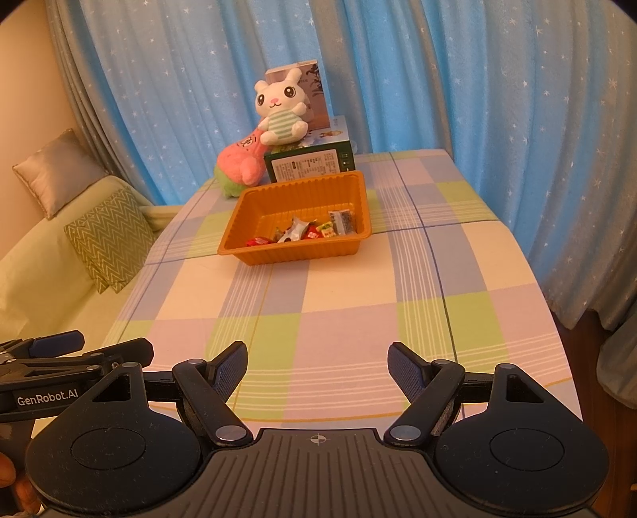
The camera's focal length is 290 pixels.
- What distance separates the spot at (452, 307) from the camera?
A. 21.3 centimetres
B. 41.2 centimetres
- B. 41.2 centimetres
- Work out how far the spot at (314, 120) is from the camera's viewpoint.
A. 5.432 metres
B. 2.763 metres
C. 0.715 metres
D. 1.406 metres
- C. 0.715 metres
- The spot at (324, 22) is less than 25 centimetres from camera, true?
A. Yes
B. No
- B. No
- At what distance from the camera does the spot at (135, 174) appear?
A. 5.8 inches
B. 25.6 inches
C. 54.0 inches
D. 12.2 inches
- C. 54.0 inches
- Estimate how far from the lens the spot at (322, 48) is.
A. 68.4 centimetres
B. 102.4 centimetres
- A. 68.4 centimetres
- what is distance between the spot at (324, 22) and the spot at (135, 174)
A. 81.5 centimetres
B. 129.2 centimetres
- B. 129.2 centimetres
